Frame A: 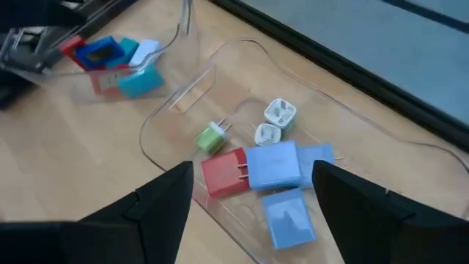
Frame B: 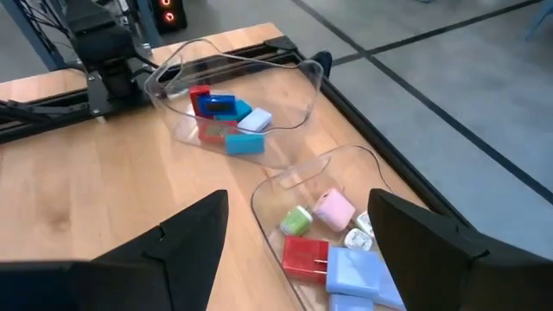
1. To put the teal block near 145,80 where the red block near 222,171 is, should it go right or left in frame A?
right
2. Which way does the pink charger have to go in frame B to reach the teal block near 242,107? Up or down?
up
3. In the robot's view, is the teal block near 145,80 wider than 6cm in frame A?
no
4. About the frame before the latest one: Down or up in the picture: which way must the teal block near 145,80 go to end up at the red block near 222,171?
down
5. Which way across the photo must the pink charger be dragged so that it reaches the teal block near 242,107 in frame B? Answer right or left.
left
